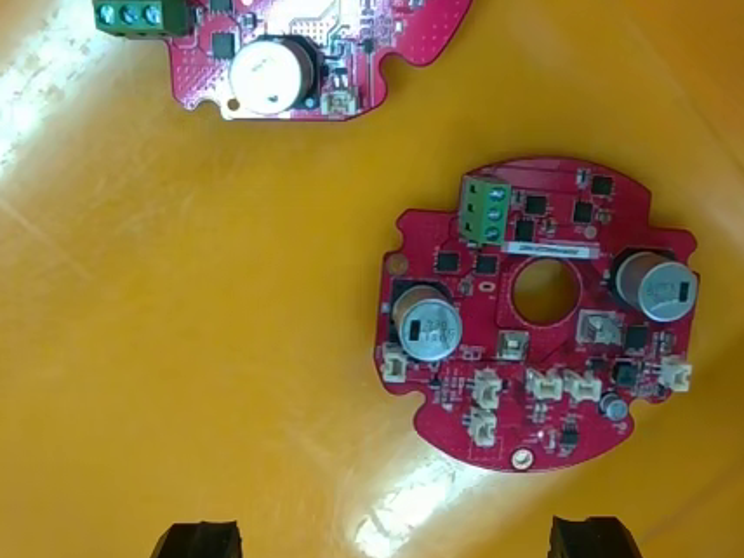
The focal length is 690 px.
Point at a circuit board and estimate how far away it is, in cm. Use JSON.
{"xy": [447, 315], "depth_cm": 16.7}
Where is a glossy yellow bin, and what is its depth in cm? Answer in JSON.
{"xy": [699, 14], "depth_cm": 16.6}
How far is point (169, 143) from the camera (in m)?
0.172
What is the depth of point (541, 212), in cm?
18.0
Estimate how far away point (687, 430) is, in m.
0.218
